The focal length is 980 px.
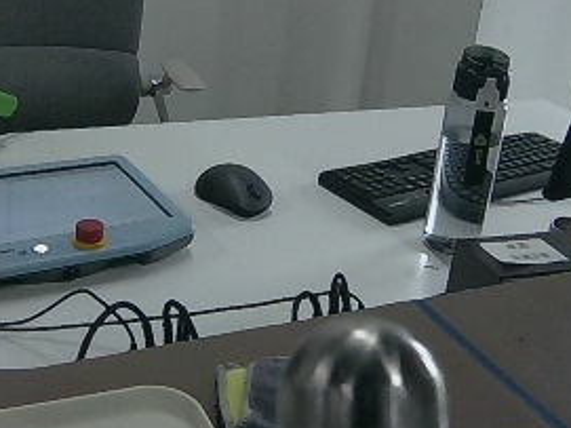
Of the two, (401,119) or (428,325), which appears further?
(401,119)

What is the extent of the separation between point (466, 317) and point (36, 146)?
0.690 m

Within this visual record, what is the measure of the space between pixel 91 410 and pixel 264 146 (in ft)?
2.639

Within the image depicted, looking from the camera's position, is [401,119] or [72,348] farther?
[401,119]

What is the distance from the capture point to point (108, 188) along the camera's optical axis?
113.9 centimetres

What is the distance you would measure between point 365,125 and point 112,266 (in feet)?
2.052

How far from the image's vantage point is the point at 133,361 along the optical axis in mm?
690

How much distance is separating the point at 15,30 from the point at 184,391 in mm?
1611

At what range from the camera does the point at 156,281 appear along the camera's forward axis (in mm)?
1002

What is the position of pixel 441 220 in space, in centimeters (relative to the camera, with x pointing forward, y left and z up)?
(113.1, -18.0, -0.7)

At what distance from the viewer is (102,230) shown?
39.08 inches

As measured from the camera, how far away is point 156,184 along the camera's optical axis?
1.236m

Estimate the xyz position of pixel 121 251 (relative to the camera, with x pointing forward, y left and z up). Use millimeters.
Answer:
(1007, 167, -38)

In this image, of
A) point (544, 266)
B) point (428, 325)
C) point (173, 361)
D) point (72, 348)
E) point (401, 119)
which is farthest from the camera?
point (401, 119)

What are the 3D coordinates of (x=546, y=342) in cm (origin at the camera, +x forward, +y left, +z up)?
(78.1, -20.6, -10.1)

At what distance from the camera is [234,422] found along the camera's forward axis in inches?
24.27

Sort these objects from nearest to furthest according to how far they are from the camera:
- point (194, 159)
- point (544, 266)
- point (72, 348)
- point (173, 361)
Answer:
point (173, 361) < point (72, 348) < point (544, 266) < point (194, 159)

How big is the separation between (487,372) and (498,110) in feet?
1.386

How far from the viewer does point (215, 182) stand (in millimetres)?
1203

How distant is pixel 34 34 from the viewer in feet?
6.963

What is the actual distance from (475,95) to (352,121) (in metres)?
0.485

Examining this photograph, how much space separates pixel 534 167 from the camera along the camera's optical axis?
1.385 m
